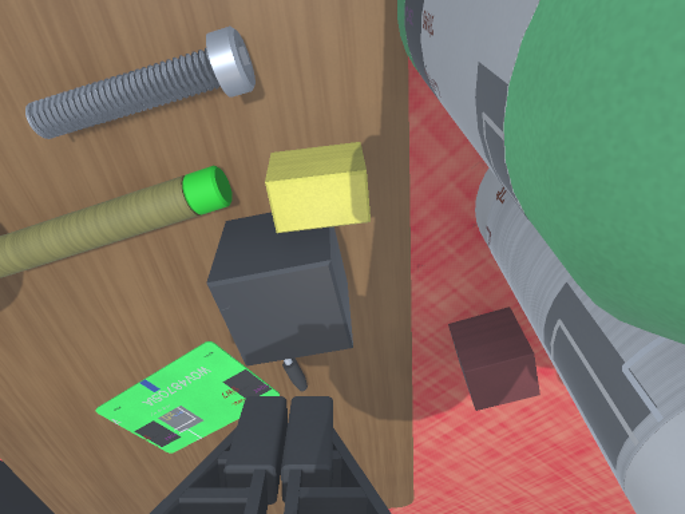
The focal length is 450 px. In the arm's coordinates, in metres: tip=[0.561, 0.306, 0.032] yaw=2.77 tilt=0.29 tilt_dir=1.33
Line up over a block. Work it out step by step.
Block: at (281, 291)
Spot straight below the gripper: (297, 273)
Gap right in the image ≈ -0.005 m
Gap up in the image ≈ -0.007 m
Image right, in the arm's axes = (cos(yaw), sin(yaw)) = (cos(2.77), sin(2.77)) = (-0.932, 0.363)
Image up, in the arm's axes = (-sin(yaw), cos(yaw)) = (-0.363, -0.932)
Move = gap right × image right + gap up × image up = -0.005 × (-0.932, 0.363) + (-0.007) × (-0.363, -0.932) = (0.007, 0.005) m
Goal = tip + move = (0.561, 0.306) + (0.007, 0.005) = (0.568, 0.311) m
Distance to move = √(0.007² + 0.005²) = 0.009 m
Lined up to begin with (within 0.02 m)? 0.009 < 0.02, so yes
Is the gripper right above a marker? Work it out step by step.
Marker: at (115, 220)
Spot straight below the gripper: (297, 273)
Gap right in the image ≈ -0.064 m
Gap up in the image ≈ 0.005 m
Image right, in the arm's axes = (cos(yaw), sin(yaw)) = (cos(2.77), sin(2.77)) = (-0.932, 0.363)
Image up, in the arm's axes = (-sin(yaw), cos(yaw)) = (-0.363, -0.932)
Move = gap right × image right + gap up × image up = -0.064 × (-0.932, 0.363) + 0.005 × (-0.363, -0.932) = (0.058, -0.028) m
Goal = tip + move = (0.561, 0.306) + (0.058, -0.028) = (0.619, 0.278) m
Distance to move = √(0.058² + (-0.028)²) = 0.064 m
Lined up (within 0.02 m)? 0.064 ≥ 0.02, so no
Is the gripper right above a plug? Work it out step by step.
Plug: at (295, 374)
Spot straight below the gripper: (297, 273)
Gap right in the image ≈ -0.006 m
Gap up in the image ≈ -0.089 m
Image right, in the arm's axes = (cos(yaw), sin(yaw)) = (cos(2.77), sin(2.77)) = (-0.932, 0.363)
Image up, in the arm's axes = (-sin(yaw), cos(yaw)) = (-0.363, -0.932)
Move = gap right × image right + gap up × image up = -0.006 × (-0.932, 0.363) + (-0.089) × (-0.363, -0.932) = (0.038, 0.081) m
Goal = tip + move = (0.561, 0.306) + (0.038, 0.081) = (0.599, 0.387) m
Distance to move = √(0.038² + 0.081²) = 0.089 m
Lined up (within 0.02 m)? 0.089 ≥ 0.02, so no
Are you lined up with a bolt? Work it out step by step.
Bolt: at (147, 87)
Spot straight below the gripper: (297, 273)
Gap right in the image ≈ -0.043 m
Gap up in the image ≈ 0.050 m
Image right, in the arm's axes = (cos(yaw), sin(yaw)) = (cos(2.77), sin(2.77)) = (-0.932, 0.363)
Image up, in the arm's axes = (-sin(yaw), cos(yaw)) = (-0.363, -0.932)
Move = gap right × image right + gap up × image up = -0.043 × (-0.932, 0.363) + 0.050 × (-0.363, -0.932) = (0.022, -0.062) m
Goal = tip + move = (0.561, 0.306) + (0.022, -0.062) = (0.583, 0.244) m
Distance to move = √(0.022² + (-0.062)²) = 0.066 m
Lined up (within 0.02 m)? 0.066 ≥ 0.02, so no
